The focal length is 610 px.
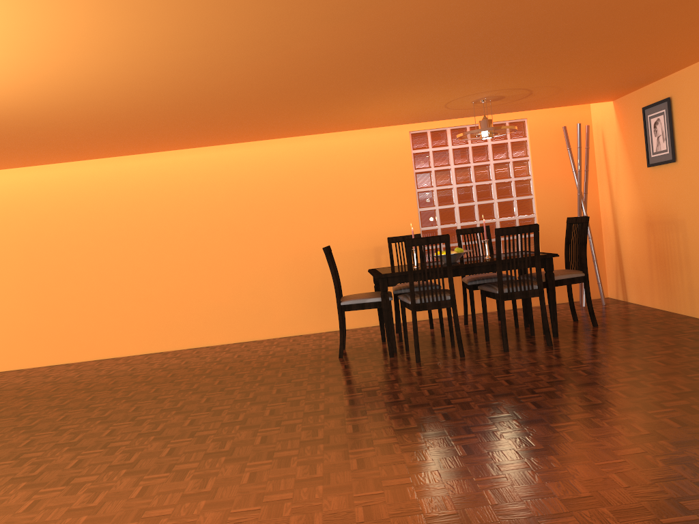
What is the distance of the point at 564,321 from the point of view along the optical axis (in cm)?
468

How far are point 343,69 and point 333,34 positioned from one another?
56cm

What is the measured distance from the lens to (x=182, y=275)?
5.44m

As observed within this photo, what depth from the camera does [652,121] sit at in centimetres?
449

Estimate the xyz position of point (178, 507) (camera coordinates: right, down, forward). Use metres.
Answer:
(-0.60, 0.87, 2.13)

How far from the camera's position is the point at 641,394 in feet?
9.05

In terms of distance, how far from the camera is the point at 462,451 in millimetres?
2341

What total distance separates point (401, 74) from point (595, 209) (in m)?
3.02

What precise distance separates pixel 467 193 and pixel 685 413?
3309mm

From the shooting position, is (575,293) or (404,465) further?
(575,293)

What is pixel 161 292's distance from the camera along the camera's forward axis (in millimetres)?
5444

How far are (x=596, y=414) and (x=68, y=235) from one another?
4613 mm

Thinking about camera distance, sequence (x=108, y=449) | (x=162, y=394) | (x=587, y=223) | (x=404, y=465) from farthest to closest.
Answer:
(x=587, y=223), (x=162, y=394), (x=108, y=449), (x=404, y=465)

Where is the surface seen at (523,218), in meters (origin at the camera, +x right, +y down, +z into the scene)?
(1.59, -0.40, 5.54)

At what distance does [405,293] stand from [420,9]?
2.25 metres

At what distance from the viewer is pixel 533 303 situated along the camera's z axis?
5572 millimetres

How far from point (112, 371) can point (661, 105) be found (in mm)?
4613

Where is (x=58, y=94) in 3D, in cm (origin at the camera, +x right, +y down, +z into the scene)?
(-141, -81, 293)

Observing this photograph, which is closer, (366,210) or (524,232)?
(524,232)

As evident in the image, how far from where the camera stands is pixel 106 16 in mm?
2052

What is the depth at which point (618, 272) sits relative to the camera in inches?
210

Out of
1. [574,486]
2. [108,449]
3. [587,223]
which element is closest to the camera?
[574,486]

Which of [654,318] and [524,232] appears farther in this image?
[654,318]
